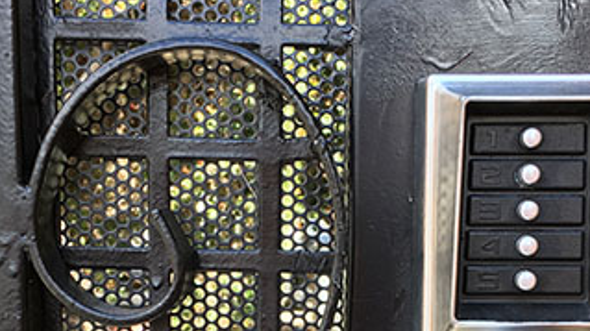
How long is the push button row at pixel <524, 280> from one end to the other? It's 0.045 m long.
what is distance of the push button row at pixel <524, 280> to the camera I'd estimate 0.417 m.
